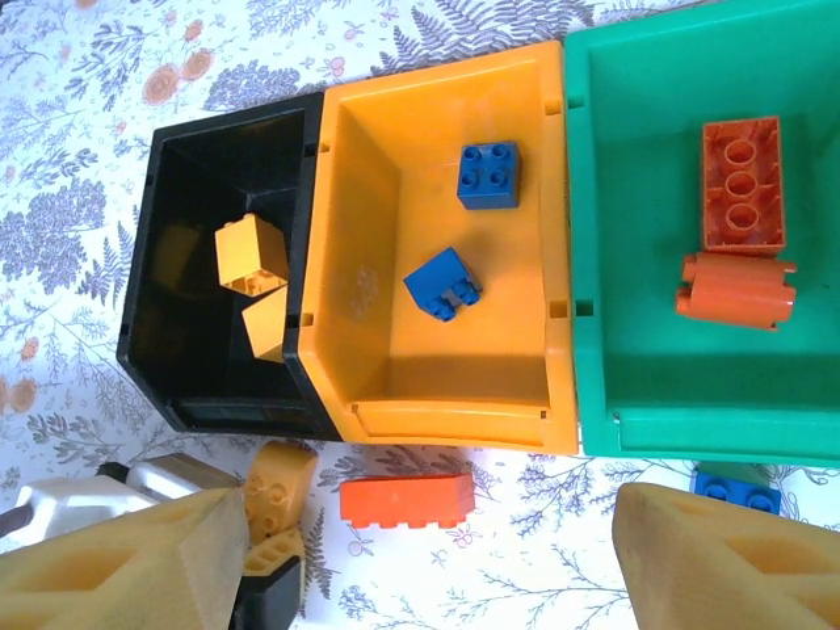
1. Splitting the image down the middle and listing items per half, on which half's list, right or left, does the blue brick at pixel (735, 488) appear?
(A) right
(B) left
(A) right
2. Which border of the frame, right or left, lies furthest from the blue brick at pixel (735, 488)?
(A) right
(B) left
(B) left
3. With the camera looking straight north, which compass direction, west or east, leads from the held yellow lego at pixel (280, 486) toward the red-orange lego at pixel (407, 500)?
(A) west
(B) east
(B) east
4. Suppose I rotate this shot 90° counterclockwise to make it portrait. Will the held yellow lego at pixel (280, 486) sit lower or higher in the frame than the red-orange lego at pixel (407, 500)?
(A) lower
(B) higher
(A) lower
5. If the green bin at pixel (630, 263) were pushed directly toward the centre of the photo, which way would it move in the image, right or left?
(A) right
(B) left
(B) left
